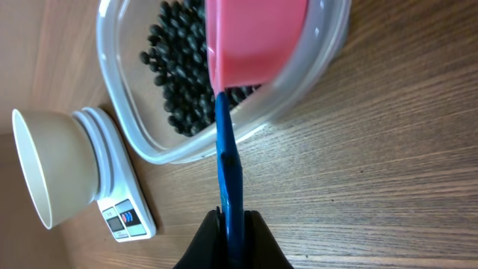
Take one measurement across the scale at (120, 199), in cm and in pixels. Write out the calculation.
Real span ≈ 20.8 cm
Edges: (85, 108), (136, 239)
Span in pixels = √((136 − 85)² + (239 − 108)²) = 141 px
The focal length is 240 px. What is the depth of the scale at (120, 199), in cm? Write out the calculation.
Depth = focal length × real span ÷ span in pixels = 240 × 20.8 ÷ 141 = 35.4 cm
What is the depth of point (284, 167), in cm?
17.7
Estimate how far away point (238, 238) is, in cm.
7.2
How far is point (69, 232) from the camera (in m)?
0.781
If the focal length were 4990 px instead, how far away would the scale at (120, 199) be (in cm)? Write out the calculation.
Depth = focal length × real span ÷ span in pixels = 4990 × 20.8 ÷ 141 = 736.1 cm
